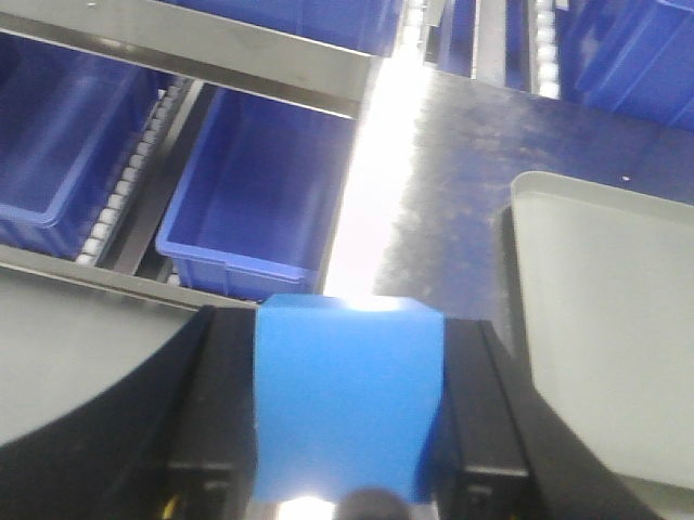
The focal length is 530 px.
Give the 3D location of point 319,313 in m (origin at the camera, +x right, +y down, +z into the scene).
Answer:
(-0.003, 0.013, 0.094)

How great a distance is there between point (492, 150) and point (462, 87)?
0.307 ft

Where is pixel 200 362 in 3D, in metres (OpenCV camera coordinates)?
(-0.024, 0.022, 0.094)

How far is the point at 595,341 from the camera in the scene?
36.9 centimetres

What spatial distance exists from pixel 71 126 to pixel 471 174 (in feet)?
3.121

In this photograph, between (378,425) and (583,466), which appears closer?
(583,466)

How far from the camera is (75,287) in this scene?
44.29 inches

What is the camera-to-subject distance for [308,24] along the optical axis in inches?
21.76

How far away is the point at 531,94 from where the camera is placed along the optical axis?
559 millimetres

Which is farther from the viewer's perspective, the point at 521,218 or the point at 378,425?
the point at 521,218

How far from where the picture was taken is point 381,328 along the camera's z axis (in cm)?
9.4

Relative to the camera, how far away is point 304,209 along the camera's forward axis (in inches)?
43.58

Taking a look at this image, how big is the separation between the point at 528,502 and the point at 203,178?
964 millimetres

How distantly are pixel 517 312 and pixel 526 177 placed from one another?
5.05 inches

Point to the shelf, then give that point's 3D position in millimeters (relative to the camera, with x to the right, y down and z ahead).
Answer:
[216,55], at (-134, -203, 607)

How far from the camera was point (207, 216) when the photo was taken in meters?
1.057

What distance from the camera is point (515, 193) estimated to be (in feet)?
1.464

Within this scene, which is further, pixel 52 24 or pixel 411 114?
pixel 52 24

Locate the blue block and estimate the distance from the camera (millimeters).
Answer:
[347,427], 96 millimeters
